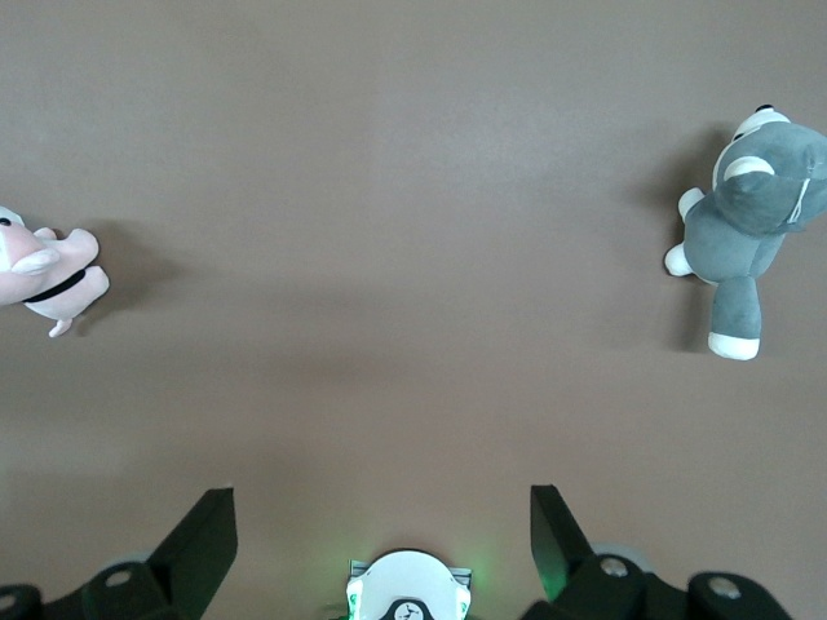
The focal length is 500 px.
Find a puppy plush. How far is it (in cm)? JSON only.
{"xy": [768, 193], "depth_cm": 49.4}
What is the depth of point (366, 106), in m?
0.622
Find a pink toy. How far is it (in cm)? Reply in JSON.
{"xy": [44, 271], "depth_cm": 55.5}
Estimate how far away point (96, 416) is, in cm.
71.4
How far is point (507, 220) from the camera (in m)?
0.649
